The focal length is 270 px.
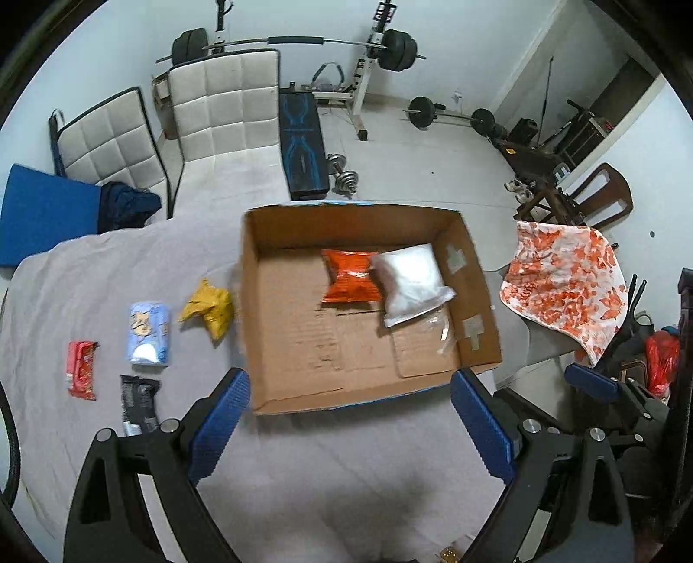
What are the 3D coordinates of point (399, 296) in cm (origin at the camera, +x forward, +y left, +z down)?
(38.5, -7.8, 0.4)

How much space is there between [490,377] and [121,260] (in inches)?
28.54

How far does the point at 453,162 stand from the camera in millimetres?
1776

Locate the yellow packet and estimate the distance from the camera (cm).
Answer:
(208,310), 33.7 cm

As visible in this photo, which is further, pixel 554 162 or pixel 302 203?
pixel 554 162

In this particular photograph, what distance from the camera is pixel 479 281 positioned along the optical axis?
14.58 inches

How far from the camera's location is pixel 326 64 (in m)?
1.38

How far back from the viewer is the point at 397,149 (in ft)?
5.49

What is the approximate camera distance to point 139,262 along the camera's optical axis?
1.206 feet

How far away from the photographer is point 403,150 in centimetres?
168.7

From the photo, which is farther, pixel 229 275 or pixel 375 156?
pixel 375 156

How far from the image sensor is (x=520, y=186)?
1791mm

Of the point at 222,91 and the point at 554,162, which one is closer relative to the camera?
the point at 222,91

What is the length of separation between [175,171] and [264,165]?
0.42m

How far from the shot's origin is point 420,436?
0.37m

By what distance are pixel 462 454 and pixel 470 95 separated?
2769mm

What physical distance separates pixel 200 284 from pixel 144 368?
0.17 meters

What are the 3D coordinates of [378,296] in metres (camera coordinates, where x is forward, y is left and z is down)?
(0.405, -0.048, 0.005)

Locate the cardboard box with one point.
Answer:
[259, 328]
